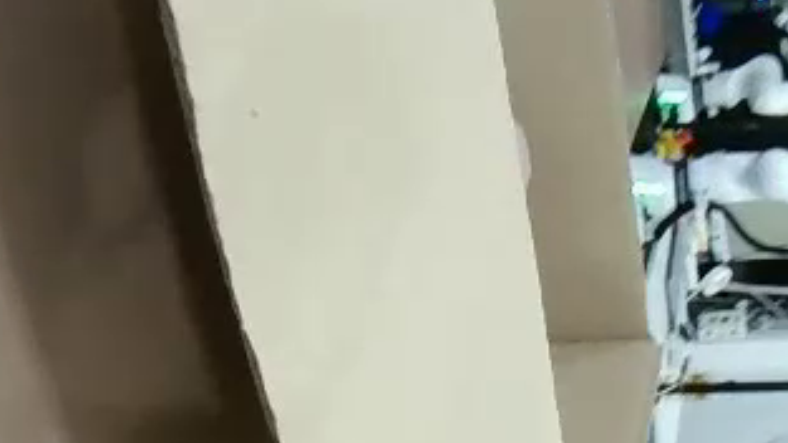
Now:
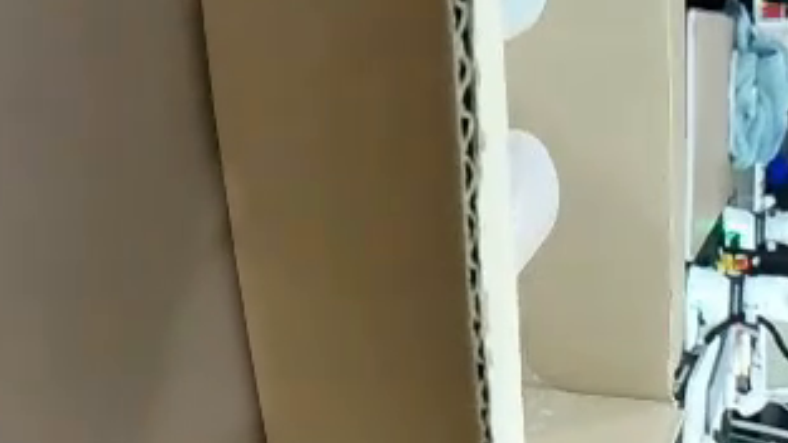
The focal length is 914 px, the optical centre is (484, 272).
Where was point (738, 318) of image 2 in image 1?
[687, 207]
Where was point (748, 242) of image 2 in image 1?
[688, 113]
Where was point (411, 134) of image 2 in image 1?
out of view
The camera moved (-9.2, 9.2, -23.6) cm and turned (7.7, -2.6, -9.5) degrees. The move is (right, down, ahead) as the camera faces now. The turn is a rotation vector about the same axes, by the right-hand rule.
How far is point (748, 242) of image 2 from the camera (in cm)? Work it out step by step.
Same point in image 1: (688, 113)
Lens distortion: too large to triangulate
Depth ≈ 292.5 cm
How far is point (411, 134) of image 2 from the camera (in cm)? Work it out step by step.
Same point in image 1: out of view, so can't triangulate
Depth ≈ 21.2 cm
